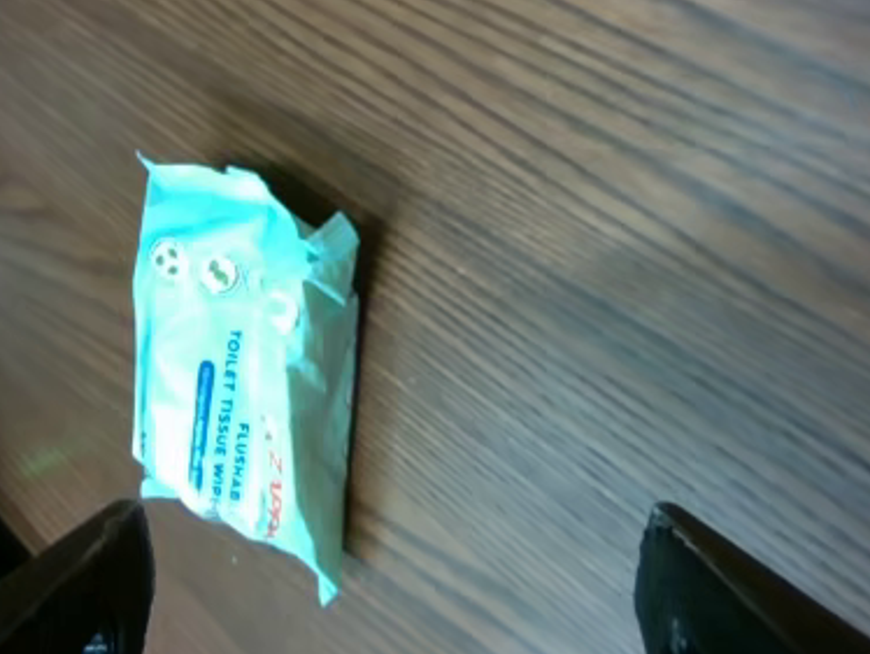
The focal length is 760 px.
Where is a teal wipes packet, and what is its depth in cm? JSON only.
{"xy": [245, 301], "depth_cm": 20.8}
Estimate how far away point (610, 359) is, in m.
0.177
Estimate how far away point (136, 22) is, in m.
0.248
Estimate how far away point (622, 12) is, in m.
0.157
